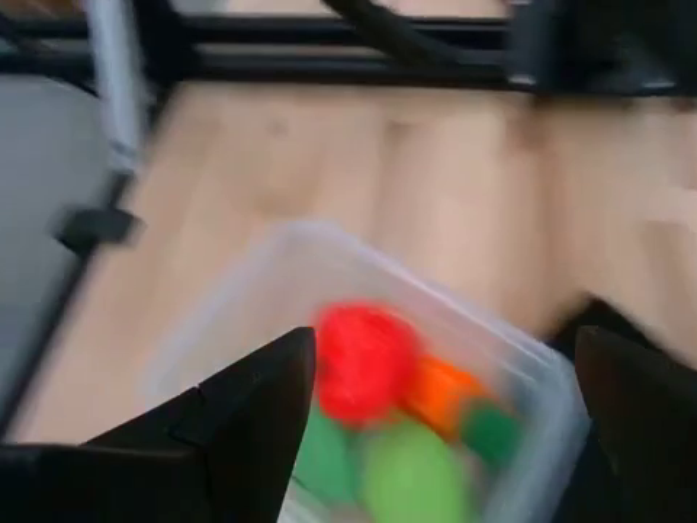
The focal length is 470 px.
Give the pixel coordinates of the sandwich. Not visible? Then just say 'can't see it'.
can't see it

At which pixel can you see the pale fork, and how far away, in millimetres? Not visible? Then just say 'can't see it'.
can't see it

